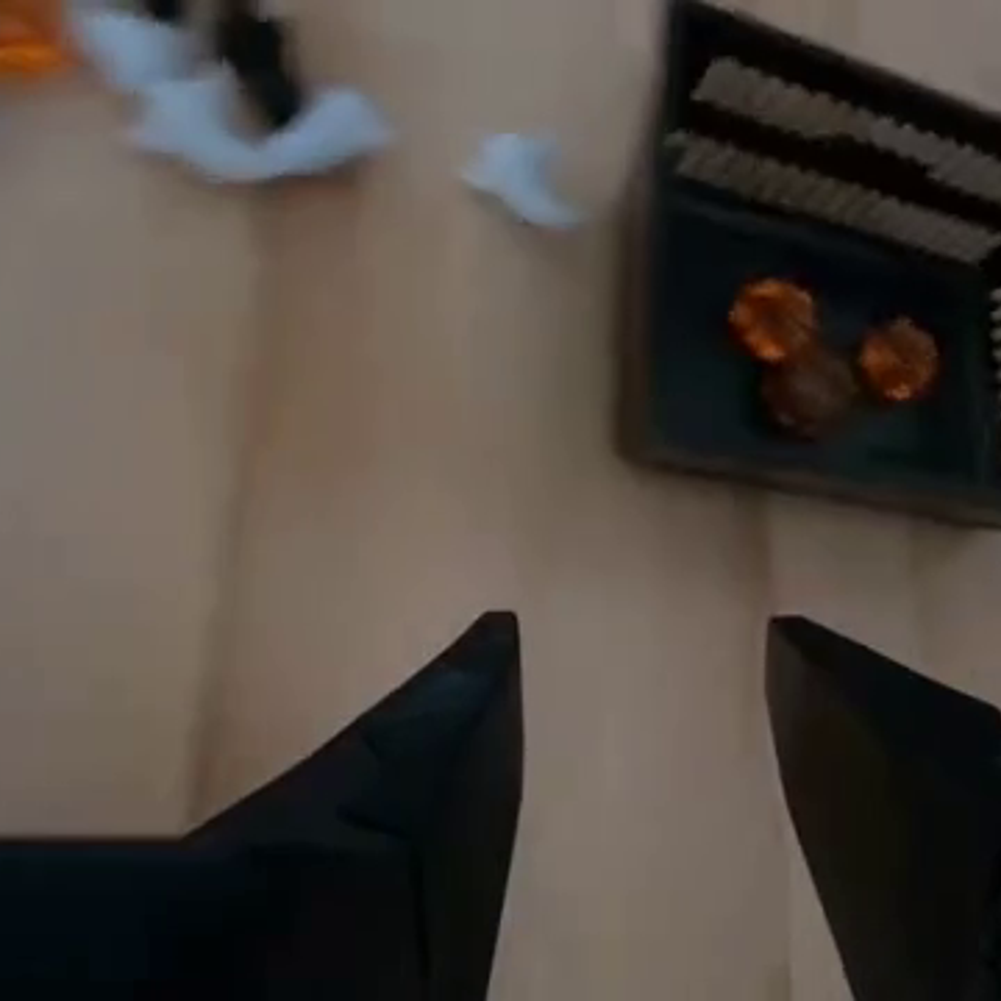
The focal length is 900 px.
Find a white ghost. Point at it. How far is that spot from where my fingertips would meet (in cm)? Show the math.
Where the fingertips would meet: at (668, 666), depth ≈ 11.0 cm
White ghost: at (507, 171), depth ≈ 23.8 cm
Forward = object depth - fingertip depth = 23.8 - 11.0 = 12.8 cm
Right of the fingertips ≈ -3.1 cm
Down from the fingertips ≈ -10.9 cm
Distance = √(forward² + right² + down²) = √(12.8² + (-3.1)² + (-10.9)²) = 17.1 cm
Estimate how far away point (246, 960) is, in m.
0.036
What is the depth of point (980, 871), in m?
0.064
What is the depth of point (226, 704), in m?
0.186
